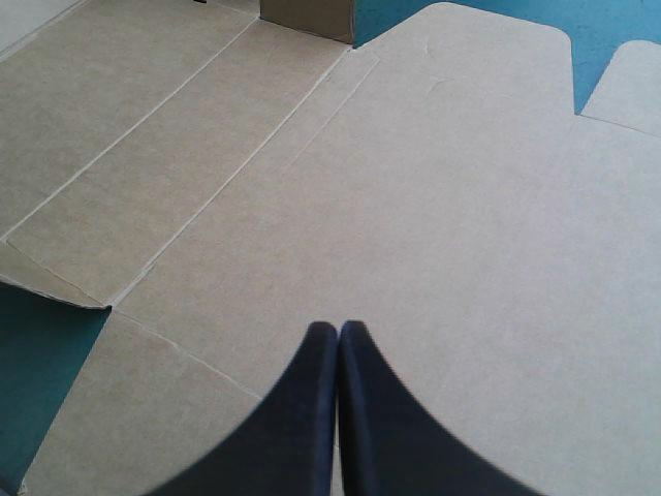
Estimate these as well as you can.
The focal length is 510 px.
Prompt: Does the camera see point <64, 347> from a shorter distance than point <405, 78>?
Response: Yes.

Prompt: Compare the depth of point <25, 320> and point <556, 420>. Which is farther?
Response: Point <25, 320>.

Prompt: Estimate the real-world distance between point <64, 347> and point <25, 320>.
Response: 33 millimeters.

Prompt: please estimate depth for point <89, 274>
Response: 312 millimeters.

